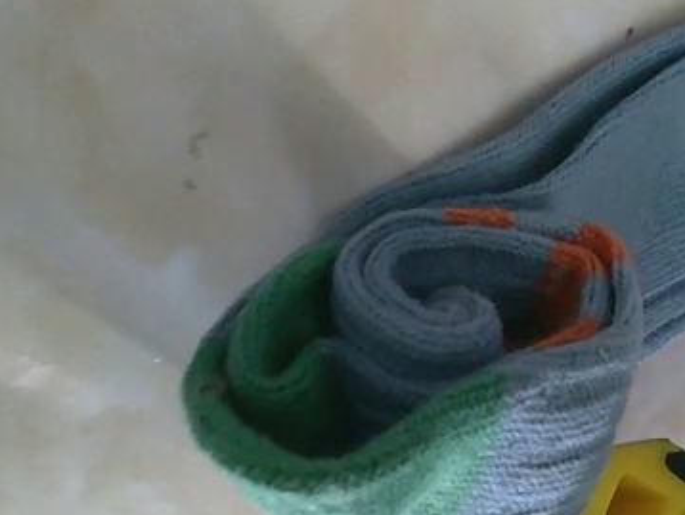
1. In this picture, how far from the camera is the grey-blue knitted sock at (596,238)? (Unit: m) Leave out the unit.
0.108
2. In this picture, how far from the camera is the surface at (108,159)? (Unit: m) Leave out the unit.
0.100
3. In this picture, how far from the camera is the surface at (517,454)? (Unit: m) Leave out the unit.
0.096
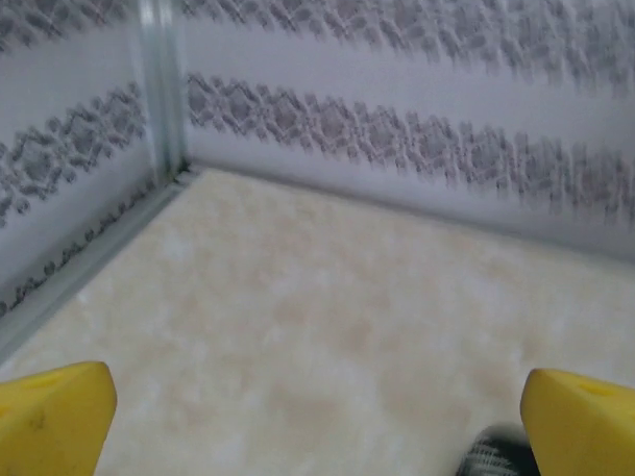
4. In this picture, how far from the camera is the striped fabric at (498,467)? (Unit: m) Leave out the unit.
0.251
5. In this picture, how far from the camera is the surface at (626,156)? (Unit: m) Leave out the unit.
0.424
6. In this picture, how far from the camera is the surface at (462,118)? (Unit: m) Leave out the unit.
0.448
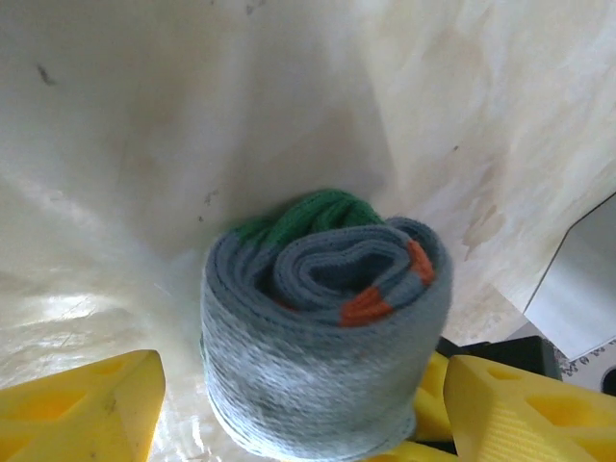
7. In this picture, how far from the camera is the surface at (367,373)? (Unit: m) Leave out the unit.
0.075
8. In this picture, how far from the camera is the grey-blue sock at (322,365)? (Unit: m) Leave out the unit.
0.073
9. In this picture, how far from the camera is the surface at (115,288)? (Unit: m) Leave out the unit.
0.083
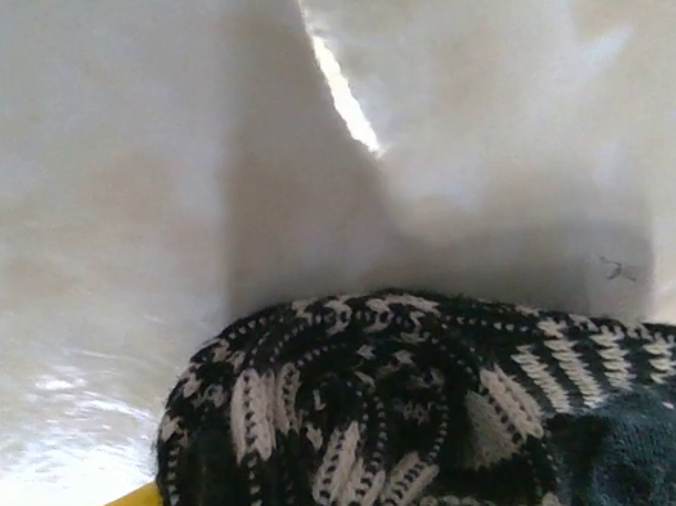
10. In this picture, how far from the camera is the black striped sock at (416,434)? (Unit: m) Leave out the unit.
0.078
11. In this picture, how far from the camera is the surface at (356,348)? (Unit: m) Leave out the unit.
0.081
12. In this picture, how far from the camera is the surface at (273,204)? (Unit: m) Leave out the unit.
0.076
